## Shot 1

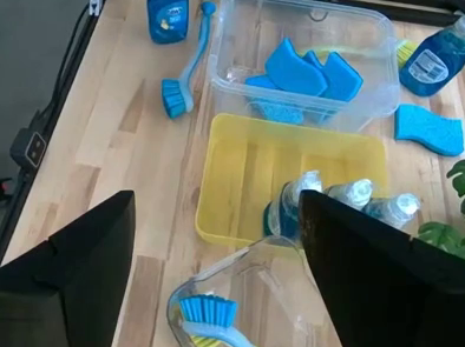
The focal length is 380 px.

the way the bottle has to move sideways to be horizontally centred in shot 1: left.
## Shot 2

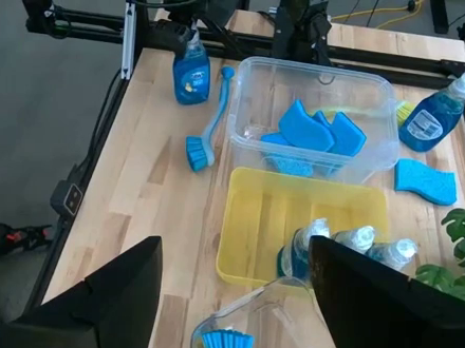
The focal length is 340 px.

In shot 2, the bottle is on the right.
